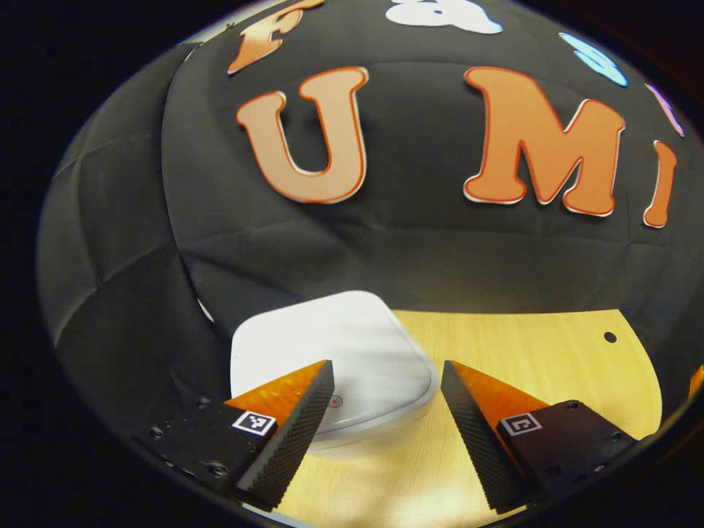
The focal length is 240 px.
Query: Point 494,374 — depth?
Result: 39.4 cm
Query: Point 194,301 — depth?
Result: 69.4 cm
Query: Point 200,251 — depth?
Result: 65.4 cm
Query: Point 511,359 — depth?
Result: 41.3 cm
Query: Point 452,153 — depth?
Result: 33.2 cm
